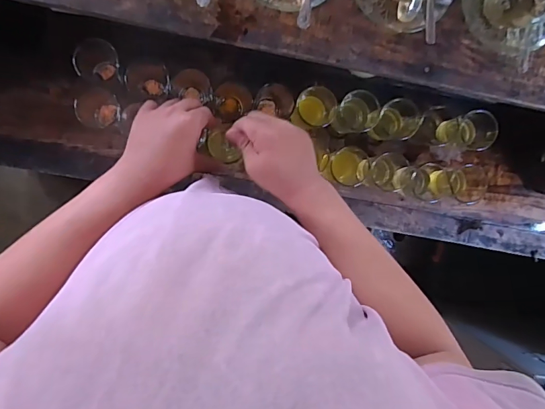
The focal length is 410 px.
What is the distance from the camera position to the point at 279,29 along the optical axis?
515mm

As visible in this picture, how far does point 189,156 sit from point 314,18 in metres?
0.236

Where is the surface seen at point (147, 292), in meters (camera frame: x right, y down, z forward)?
(-0.091, 0.064, 0.288)

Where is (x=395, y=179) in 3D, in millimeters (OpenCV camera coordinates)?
(196, -40, 677)

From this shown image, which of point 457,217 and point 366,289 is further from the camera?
point 457,217

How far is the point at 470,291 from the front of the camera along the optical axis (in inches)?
55.84

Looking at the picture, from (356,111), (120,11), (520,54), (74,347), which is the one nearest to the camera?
(74,347)

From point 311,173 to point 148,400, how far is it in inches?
14.39

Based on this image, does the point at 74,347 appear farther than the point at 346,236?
No

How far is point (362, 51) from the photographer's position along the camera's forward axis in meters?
0.530

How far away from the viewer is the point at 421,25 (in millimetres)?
525

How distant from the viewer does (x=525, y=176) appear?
0.727m

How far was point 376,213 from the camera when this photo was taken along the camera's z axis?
70.3 cm

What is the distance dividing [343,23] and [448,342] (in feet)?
1.307

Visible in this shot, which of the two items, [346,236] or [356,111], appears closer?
[346,236]

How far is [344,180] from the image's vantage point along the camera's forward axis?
0.677 m

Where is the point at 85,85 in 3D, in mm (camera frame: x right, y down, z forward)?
(-289, -182, 602)

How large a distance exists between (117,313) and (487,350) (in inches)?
40.62

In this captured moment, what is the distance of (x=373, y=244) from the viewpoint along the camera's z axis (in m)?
0.503

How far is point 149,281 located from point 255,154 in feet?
0.838

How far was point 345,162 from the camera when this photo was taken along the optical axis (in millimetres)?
666

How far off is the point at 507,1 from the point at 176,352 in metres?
0.521

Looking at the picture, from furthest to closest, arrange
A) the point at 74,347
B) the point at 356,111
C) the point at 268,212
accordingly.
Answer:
1. the point at 356,111
2. the point at 268,212
3. the point at 74,347
